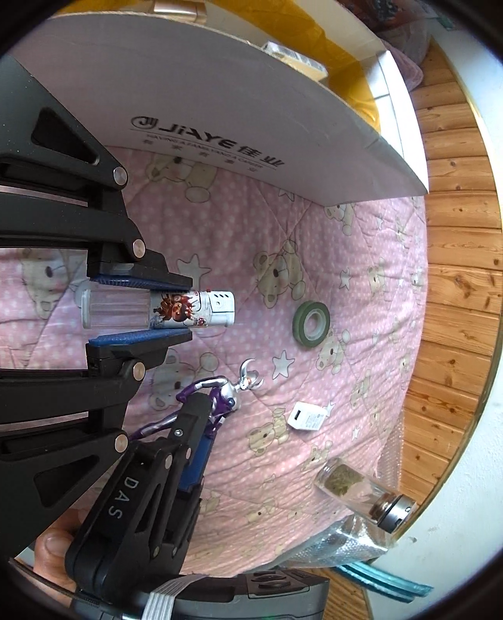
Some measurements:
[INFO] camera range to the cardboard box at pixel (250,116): 93 mm.
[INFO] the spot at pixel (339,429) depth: 323 mm.
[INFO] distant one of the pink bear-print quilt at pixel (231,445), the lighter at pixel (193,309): The pink bear-print quilt.
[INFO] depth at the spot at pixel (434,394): 408 mm.
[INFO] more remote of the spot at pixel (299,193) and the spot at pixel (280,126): The spot at pixel (299,193).
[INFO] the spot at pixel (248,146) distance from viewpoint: 127 mm.
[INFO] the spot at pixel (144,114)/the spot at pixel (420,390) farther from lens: The spot at pixel (420,390).
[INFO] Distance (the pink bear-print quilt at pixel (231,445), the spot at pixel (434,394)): 505 mm.
